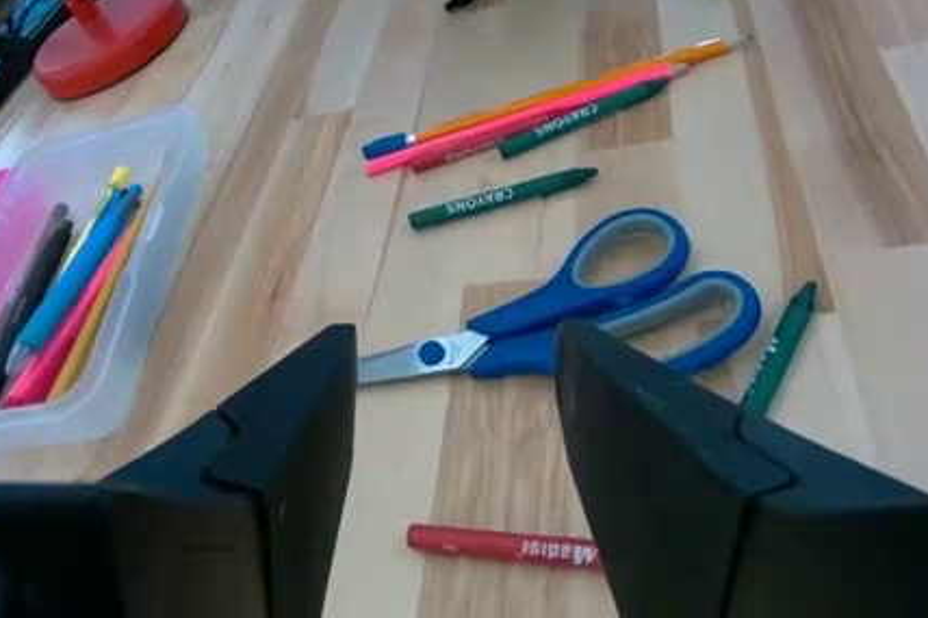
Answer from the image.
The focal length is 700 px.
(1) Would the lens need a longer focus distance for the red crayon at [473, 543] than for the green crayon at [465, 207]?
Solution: no
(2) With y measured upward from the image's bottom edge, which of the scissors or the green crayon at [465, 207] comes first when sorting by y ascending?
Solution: the scissors
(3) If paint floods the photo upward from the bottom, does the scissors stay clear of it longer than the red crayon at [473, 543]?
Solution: yes
